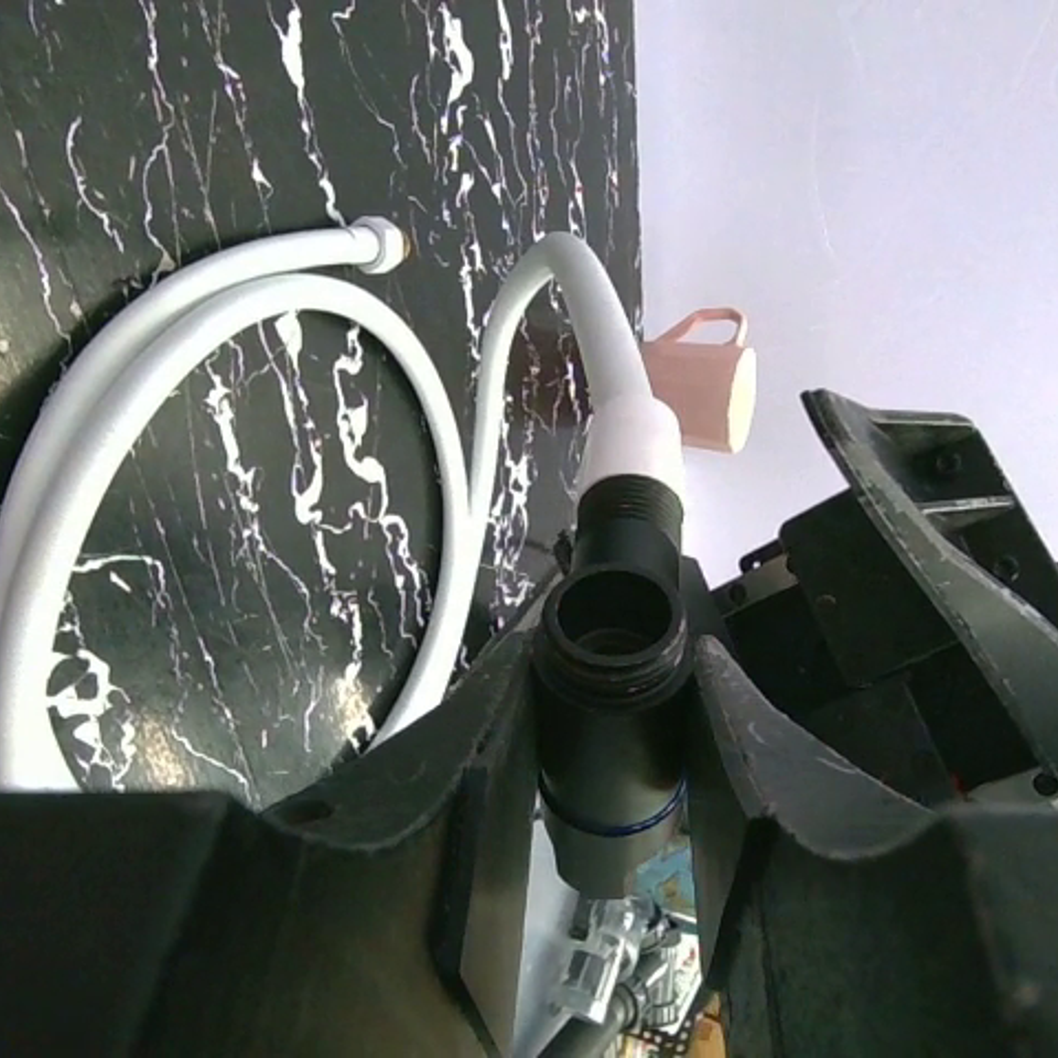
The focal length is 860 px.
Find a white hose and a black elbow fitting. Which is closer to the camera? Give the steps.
White hose: at (113, 391), depth ≈ 26.9 cm
Black elbow fitting: at (611, 660), depth ≈ 12.1 cm
Depths: 12.1 < 26.9
Answer: black elbow fitting
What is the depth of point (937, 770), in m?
0.219
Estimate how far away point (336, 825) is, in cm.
6.9
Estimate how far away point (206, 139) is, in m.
0.307
